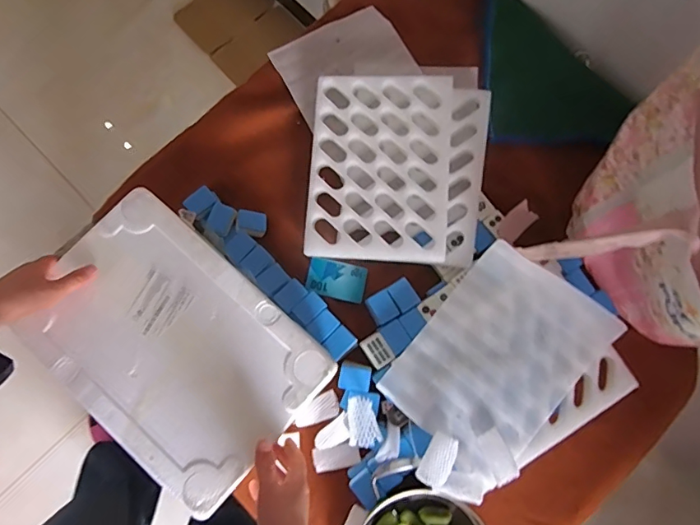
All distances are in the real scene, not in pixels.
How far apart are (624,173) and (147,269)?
602 mm

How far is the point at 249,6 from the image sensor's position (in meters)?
1.468

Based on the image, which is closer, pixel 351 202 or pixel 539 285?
pixel 539 285

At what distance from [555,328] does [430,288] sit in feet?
0.575

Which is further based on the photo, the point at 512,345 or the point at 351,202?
the point at 351,202

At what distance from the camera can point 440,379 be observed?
638 mm

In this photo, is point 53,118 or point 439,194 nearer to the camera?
point 439,194

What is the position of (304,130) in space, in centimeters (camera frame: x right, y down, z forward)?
(-7.2, -21.1, 77.9)

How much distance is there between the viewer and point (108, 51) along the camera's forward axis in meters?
1.406

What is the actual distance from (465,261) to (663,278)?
25.5 cm

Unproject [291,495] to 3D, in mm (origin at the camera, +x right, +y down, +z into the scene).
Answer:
(-60, 241, 503)

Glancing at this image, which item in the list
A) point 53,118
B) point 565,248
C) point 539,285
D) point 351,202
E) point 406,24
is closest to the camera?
point 565,248

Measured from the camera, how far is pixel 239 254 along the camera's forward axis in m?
0.701

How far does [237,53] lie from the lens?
4.735 feet

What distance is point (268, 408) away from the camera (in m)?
0.561

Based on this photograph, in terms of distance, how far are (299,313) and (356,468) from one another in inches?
8.97

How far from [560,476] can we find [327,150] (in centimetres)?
59.6

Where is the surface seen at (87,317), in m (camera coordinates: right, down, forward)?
(-0.309, 0.065, 0.573)

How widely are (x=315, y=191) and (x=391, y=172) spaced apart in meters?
0.118

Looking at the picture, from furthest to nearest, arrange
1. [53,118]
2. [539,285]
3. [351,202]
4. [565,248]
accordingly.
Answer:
[53,118] > [351,202] > [539,285] > [565,248]

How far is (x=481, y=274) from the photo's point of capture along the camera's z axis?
0.658 m

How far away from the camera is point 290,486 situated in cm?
51.4

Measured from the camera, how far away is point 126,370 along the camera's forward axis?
566 mm
